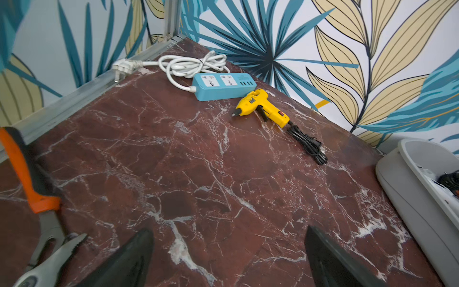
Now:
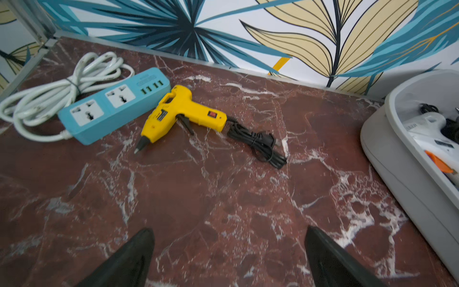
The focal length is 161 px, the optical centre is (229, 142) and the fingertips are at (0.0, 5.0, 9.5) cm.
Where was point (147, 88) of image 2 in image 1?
[243, 82]
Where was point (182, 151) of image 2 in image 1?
[257, 129]
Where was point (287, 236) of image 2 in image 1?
[325, 209]
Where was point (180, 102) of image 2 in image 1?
[262, 98]
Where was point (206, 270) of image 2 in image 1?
[271, 205]
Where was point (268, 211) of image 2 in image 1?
[313, 188]
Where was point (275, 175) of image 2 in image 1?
[317, 169]
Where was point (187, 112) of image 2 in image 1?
[265, 106]
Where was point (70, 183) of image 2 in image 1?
[189, 117]
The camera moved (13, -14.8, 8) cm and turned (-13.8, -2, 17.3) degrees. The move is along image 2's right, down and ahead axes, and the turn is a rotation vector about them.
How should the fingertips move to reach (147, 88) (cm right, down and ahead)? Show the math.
Same point in image 1: (243, 82)
Lens distortion: small
With the camera's turn undone = (243, 82) rotated by (13.8, 2, -17.3) degrees = (223, 30)
Shift in x = 223 - 147 = 76 px
Pixels from centre = 223 - 229 = -6 px
Depth = (focal length * move right - pixels from centre * move ahead) / shift = (161 * 13 - (-6) * 8) / 76 = (2093 - (-48)) / 76 = 2141 / 76 = 28.2 cm
Right of the camera ~ -14.3 cm
Down from the camera ~ -8.9 cm
Offset = (right, down, depth) - fingertips = (-14.3, -8.9, 28.2) - (0.0, 5.0, 9.5) = (-14.3, -13.9, 18.7) cm
Between the fingers? no
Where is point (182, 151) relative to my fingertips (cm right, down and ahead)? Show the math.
Same point in image 1: (257, 129)
Lens distortion: small
With the camera's turn undone = (257, 129) rotated by (13.8, 2, -17.3) degrees = (253, 79)
Shift in y = 79 - 151 = -72 px
Pixels from centre = 79 - 142 = -63 px
Depth = (focal length * move down - pixels from centre * move ahead) / shift = (161 * (-14.8) - (-63) * 8) / (-72) = (-2382.8 - (-504)) / (-72) = -1878.8 / (-72) = 26.1 cm
Right of the camera ~ -7.5 cm
Down from the camera ~ 1.3 cm
Offset = (right, down, depth) - fingertips = (-7.5, 1.3, 26.1) - (0.0, 5.0, 9.5) = (-7.5, -3.7, 16.6) cm
Between the fingers? no
